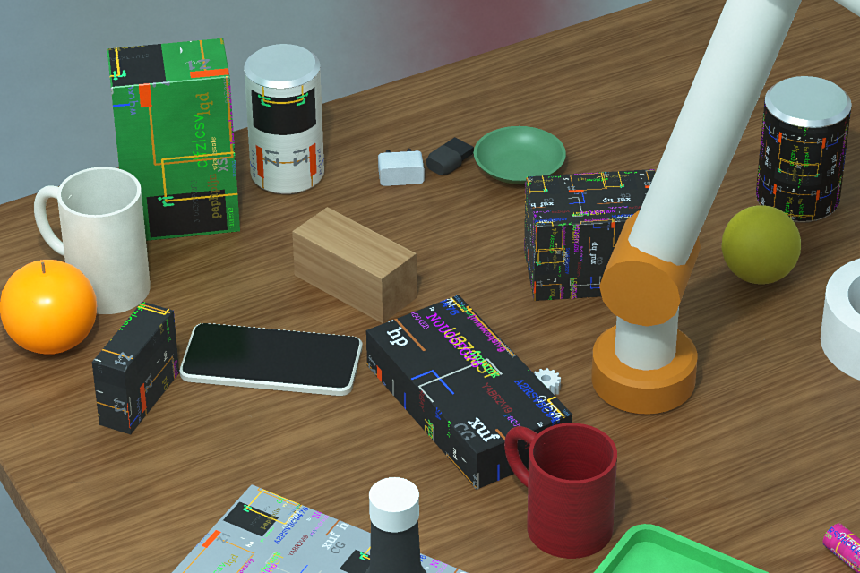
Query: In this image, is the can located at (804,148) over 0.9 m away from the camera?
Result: Yes.
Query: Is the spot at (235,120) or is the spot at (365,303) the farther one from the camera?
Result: The spot at (235,120).
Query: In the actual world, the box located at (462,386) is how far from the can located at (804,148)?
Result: 0.39 m.
